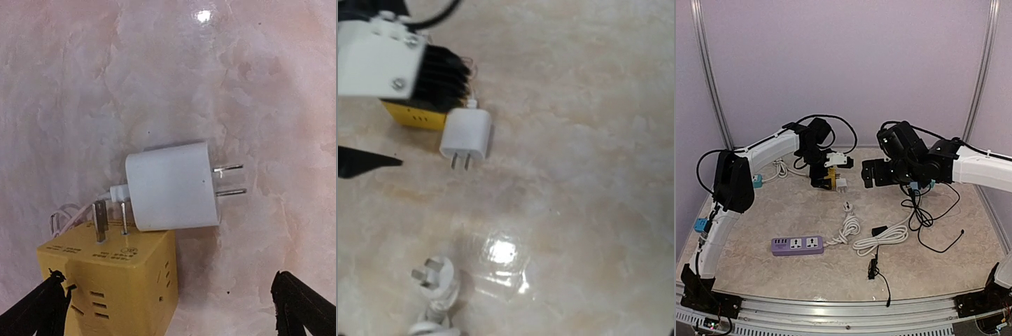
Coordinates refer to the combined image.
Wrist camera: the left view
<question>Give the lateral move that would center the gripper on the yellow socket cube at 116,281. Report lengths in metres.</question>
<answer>left: 0.022</answer>
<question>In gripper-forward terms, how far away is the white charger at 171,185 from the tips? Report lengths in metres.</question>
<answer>0.040</answer>
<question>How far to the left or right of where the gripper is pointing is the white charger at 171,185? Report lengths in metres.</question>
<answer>right: 0.002</answer>
